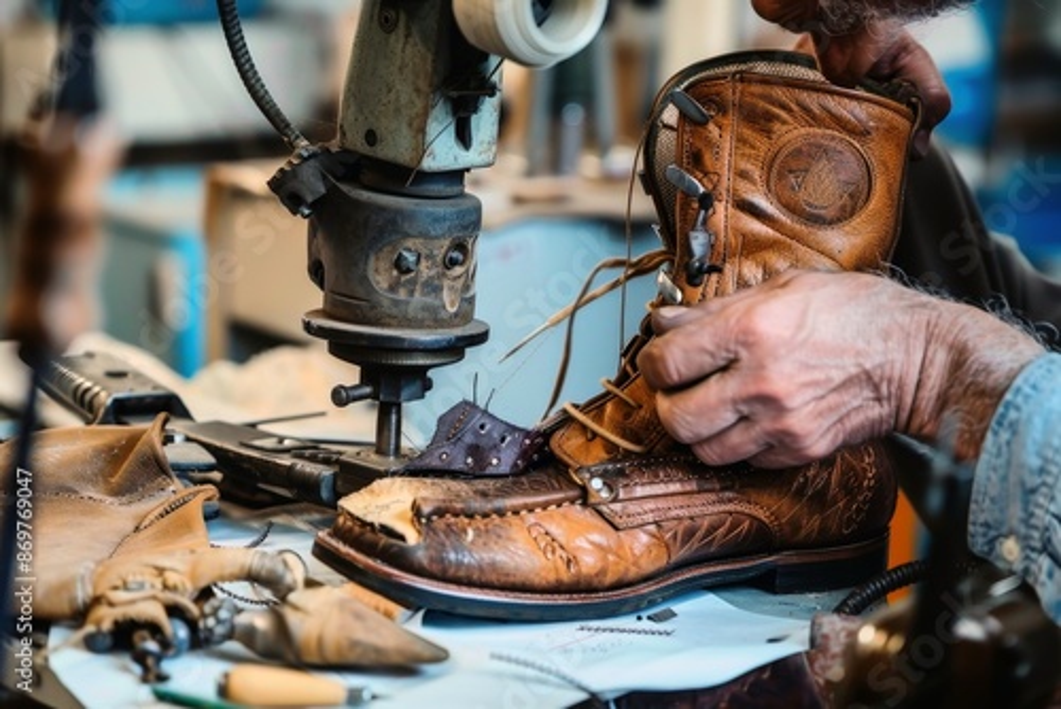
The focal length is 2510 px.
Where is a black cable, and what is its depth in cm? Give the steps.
Location: (881, 586)
Edges: (835, 612), (926, 563)
Size in the image = √((926 - 835)² + (612 - 563)²) = 103 px
Actual size ≈ 5.4 cm
Depth = focal length · actual size / size in the image = 2510 · 5.4 / 103 = 131.6 cm
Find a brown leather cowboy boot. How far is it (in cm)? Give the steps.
Location: (612, 448)
Edges: (501, 614), (879, 96)
Size in the image = √((879 - 501)² + (614 - 96)²) = 641 px
Actual size ≈ 33.8 cm
Depth = focal length · actual size / size in the image = 2510 · 33.8 / 641 = 132.4 cm
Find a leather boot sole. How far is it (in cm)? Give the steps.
Location: (612, 599)
Edges: (323, 561), (883, 569)
Size in the image = √((883 - 323)² + (569 - 561)²) = 560 px
Actual size ≈ 29.1 cm
Depth = focal length · actual size / size in the image = 2510 · 29.1 / 560 = 130.4 cm
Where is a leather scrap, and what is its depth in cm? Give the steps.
Location: (476, 444)
Edges: (402, 468), (544, 440)
Size in the image = √((544 - 402)² + (468 - 440)²) = 145 px
Actual size ≈ 7.7 cm
Depth = focal length · actual size / size in the image = 2510 · 7.7 / 145 = 133.3 cm
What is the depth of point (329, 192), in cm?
137.2
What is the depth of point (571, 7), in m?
1.298
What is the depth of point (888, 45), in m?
1.505
